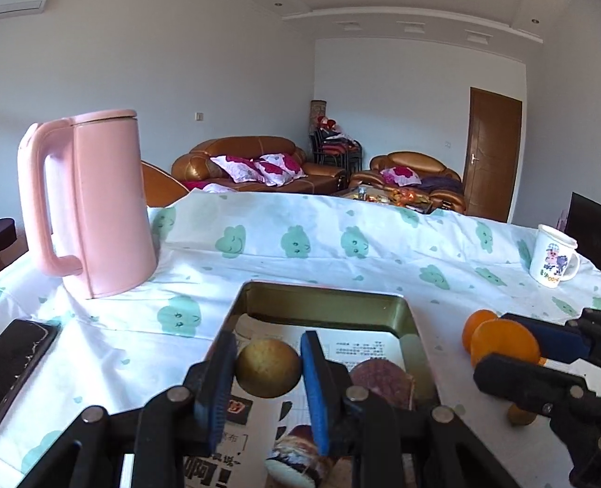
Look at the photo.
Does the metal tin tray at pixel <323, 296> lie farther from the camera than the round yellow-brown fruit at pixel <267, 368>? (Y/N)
Y

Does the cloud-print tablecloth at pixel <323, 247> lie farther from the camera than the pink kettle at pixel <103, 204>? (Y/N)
Y

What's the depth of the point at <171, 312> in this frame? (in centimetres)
approximately 25.9 cm

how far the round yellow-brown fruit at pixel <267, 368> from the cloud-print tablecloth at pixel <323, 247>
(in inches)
approximately 13.5 in

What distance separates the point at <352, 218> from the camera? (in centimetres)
approximately 46.7 cm

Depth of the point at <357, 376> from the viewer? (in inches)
approximately 6.3 in

